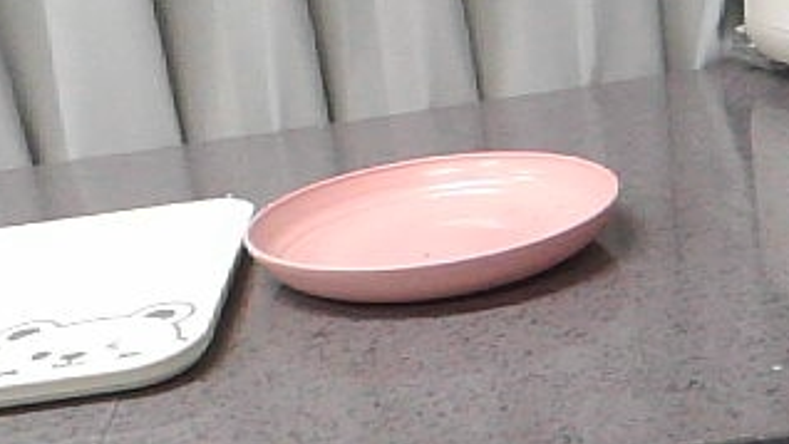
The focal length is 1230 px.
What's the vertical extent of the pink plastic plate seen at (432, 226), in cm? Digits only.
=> 2.9
